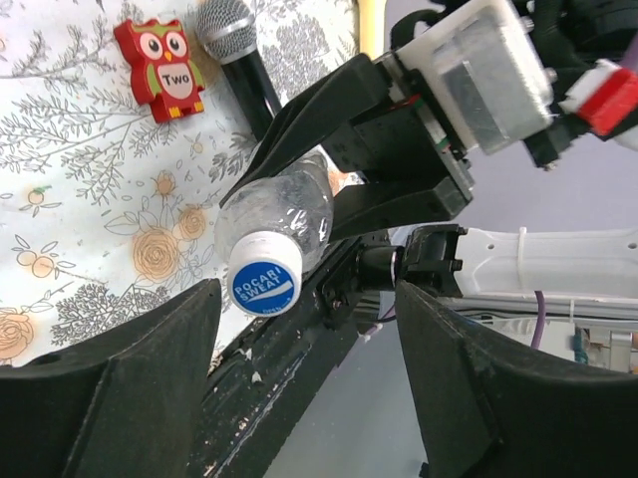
In the photo, the red owl block at (166, 82) appears, relative to the cap at (266, 261), more to the left.
Looking at the image, the cap at (266, 261) is positioned relative to the red owl block at (166, 82) in this vertical direction: down.
Looking at the image, the cap at (266, 261) is positioned relative to the microphone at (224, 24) in this vertical direction: down.
Judged by distance to the camera, the cap at (266, 261) versus the microphone is closer.
